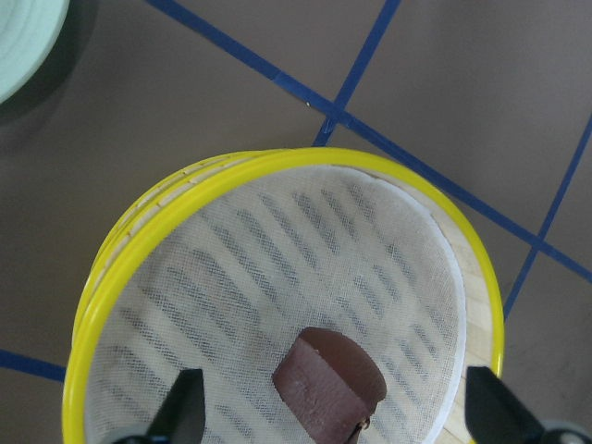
Query: Is it the spot at 59,142 or the spot at 505,102 that's farther from the camera?
Result: the spot at 505,102
Query: Guess how far the spot at 437,347 is from the lens. In cm, please.
Result: 26.2 cm
Query: Now determine: the spot at 20,90 or the spot at 510,371, which is farther from the camera?
Result: the spot at 510,371
Query: Give the depth of the spot at 302,248 relative to the camera. In cm, please.
Result: 22.3 cm
Query: Can you tell how far the spot at 113,166 is from the camera (cm)?
Result: 26.5 cm
